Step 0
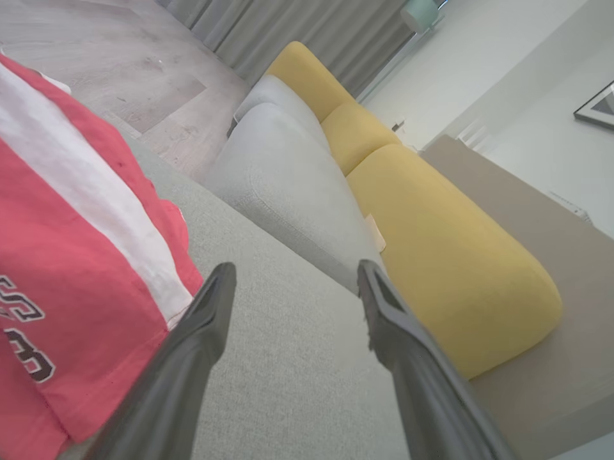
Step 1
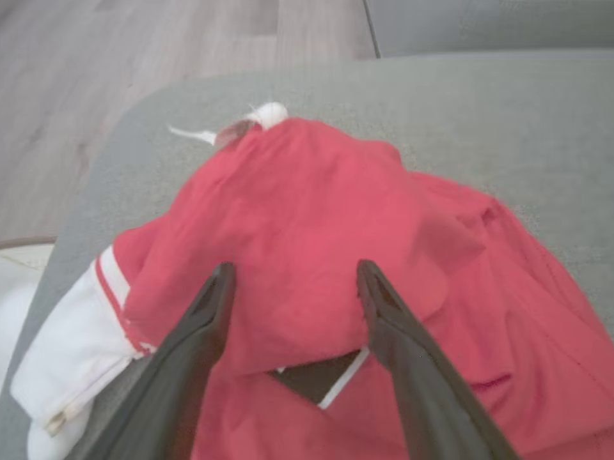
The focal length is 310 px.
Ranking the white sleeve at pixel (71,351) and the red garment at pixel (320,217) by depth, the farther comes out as the white sleeve.
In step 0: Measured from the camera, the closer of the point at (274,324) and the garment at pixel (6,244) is the garment at pixel (6,244).
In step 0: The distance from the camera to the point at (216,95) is 225 centimetres.
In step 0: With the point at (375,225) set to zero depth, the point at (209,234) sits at -91 centimetres.
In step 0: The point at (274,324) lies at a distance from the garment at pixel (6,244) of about 24 centimetres.
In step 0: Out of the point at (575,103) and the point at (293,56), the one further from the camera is the point at (293,56).
